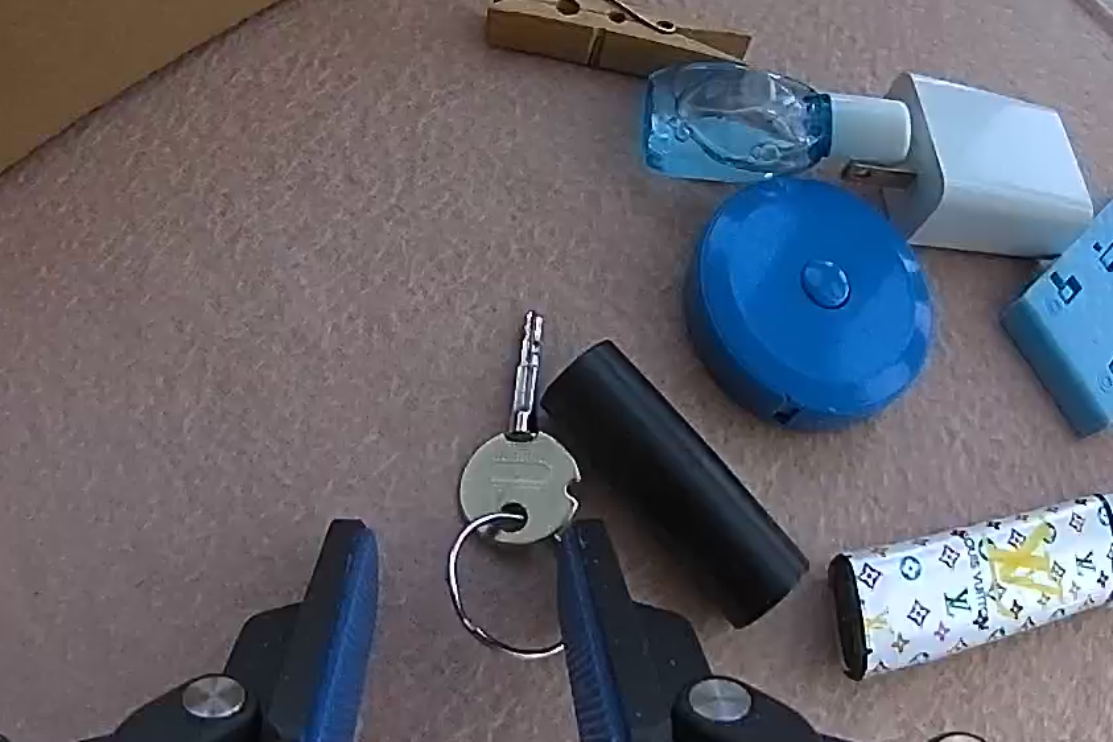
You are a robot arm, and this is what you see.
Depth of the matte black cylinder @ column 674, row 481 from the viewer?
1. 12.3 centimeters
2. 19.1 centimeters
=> 1. 12.3 centimeters
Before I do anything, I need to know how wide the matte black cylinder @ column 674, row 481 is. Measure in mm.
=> 15 millimeters.
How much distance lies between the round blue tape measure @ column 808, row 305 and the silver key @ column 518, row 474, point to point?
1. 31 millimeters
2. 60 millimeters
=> 2. 60 millimeters
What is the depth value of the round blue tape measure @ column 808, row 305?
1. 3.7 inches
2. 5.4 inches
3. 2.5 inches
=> 2. 5.4 inches
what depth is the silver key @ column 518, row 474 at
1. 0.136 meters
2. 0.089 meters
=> 1. 0.136 meters
